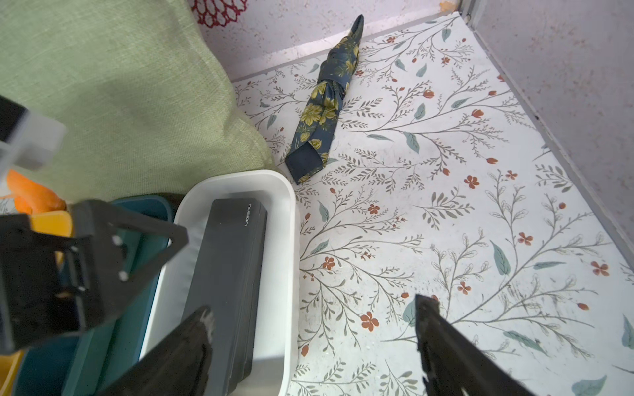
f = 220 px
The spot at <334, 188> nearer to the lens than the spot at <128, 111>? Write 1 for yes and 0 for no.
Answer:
0
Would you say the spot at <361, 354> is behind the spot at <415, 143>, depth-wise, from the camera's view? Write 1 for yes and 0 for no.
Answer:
0
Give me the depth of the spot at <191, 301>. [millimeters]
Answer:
I'd say 254 millimetres.
